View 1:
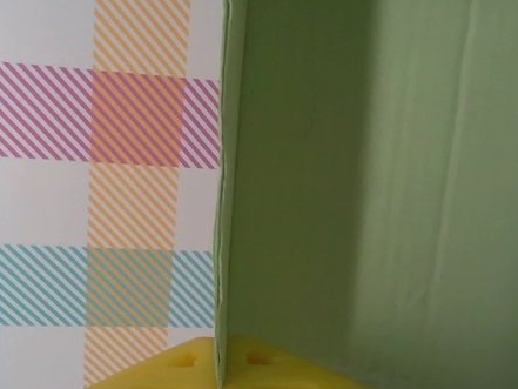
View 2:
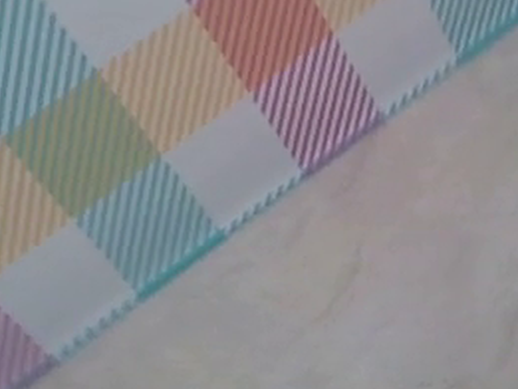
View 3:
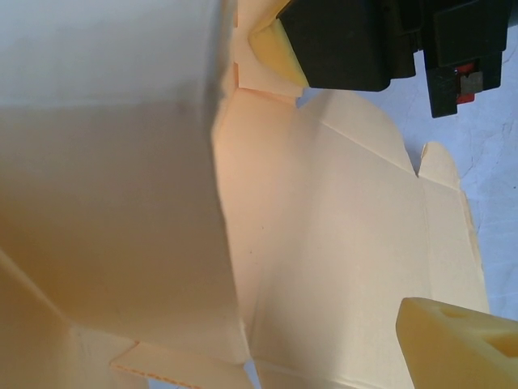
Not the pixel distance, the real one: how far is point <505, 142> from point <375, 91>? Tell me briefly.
Estimated: 7.8 inches.
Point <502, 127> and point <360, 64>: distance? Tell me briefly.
8.4 inches or so.
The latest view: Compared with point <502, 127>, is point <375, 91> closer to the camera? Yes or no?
Yes
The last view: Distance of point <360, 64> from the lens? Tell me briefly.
About 5.2 inches.
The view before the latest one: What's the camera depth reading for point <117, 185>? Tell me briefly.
Looks like 25.4 inches.
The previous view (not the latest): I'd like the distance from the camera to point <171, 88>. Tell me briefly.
Estimated at 24.7 inches.
